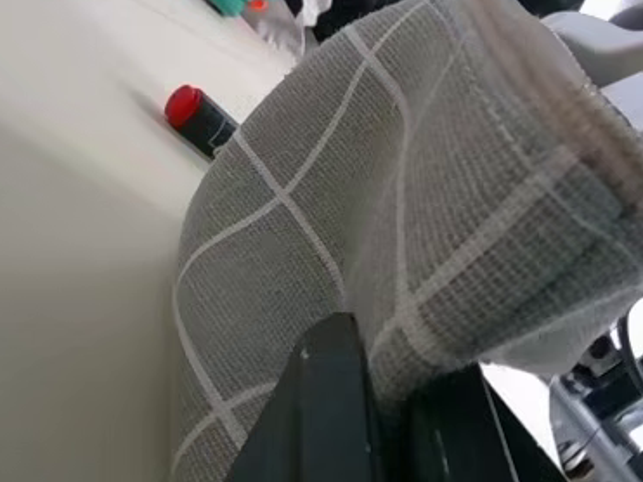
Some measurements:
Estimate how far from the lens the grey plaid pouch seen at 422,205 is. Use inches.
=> Approximately 2.8 in.
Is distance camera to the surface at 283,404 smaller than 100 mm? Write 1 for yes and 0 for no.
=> 1
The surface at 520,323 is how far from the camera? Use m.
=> It's roughly 0.065 m from the lens.
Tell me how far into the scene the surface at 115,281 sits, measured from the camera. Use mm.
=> 149 mm or so.
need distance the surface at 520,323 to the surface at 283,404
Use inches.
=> They're about 0.9 in apart.
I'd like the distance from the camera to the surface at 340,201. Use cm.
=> 11.6 cm.
